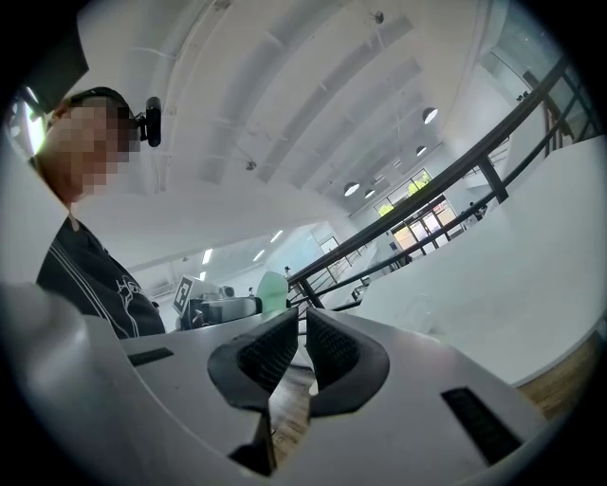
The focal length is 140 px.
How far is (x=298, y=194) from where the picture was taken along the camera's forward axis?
5330 mm

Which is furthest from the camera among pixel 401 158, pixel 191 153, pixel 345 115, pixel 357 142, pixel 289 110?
pixel 401 158

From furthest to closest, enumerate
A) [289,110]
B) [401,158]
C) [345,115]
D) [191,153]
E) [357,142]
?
[401,158], [357,142], [345,115], [289,110], [191,153]

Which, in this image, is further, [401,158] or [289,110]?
[401,158]

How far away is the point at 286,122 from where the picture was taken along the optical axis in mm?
2855

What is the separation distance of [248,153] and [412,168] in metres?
7.602

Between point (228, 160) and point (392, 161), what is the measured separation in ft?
22.095

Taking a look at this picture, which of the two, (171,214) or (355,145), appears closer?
(171,214)

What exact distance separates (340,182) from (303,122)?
12.586 feet

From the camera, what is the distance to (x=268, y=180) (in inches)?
165.98

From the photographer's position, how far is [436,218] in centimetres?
574.4

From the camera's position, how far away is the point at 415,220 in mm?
6591

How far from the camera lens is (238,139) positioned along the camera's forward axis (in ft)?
7.672

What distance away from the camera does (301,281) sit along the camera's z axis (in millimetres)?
1296

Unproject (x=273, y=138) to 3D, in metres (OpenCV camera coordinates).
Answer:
(-0.760, -2.576, 3.071)

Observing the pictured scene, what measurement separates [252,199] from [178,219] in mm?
2014

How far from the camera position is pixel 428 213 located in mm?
6036

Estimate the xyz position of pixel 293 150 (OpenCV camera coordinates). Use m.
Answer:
(-0.312, -2.666, 3.767)

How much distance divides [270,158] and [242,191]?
1212 millimetres

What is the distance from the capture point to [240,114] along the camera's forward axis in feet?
6.538

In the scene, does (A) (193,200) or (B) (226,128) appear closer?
(B) (226,128)

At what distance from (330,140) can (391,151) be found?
3742 mm

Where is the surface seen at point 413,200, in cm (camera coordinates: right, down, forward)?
(58.6, -22.1, 65.0)
